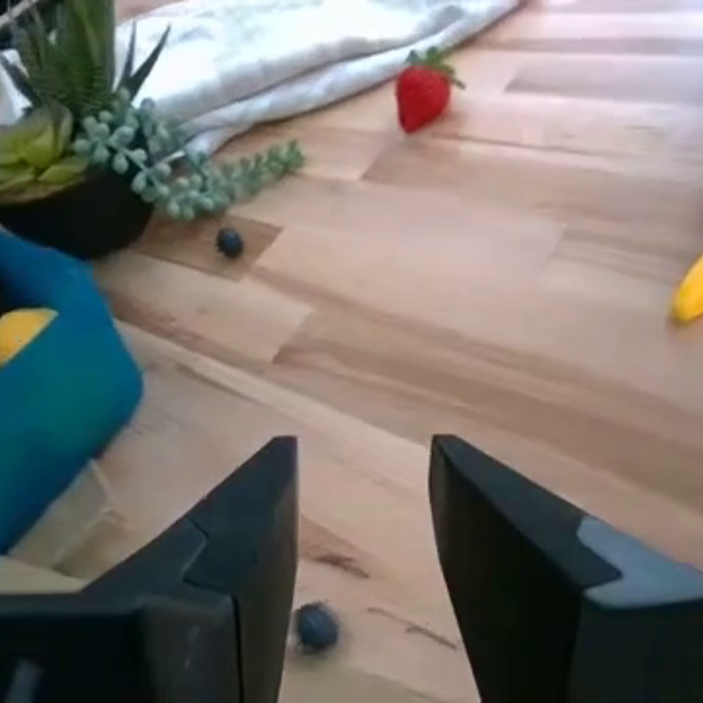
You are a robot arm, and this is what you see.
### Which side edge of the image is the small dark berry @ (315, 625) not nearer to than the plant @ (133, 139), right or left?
Left

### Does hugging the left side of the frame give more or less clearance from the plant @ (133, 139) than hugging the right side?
Less

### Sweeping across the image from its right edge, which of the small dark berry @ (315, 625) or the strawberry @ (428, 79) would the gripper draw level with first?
The strawberry

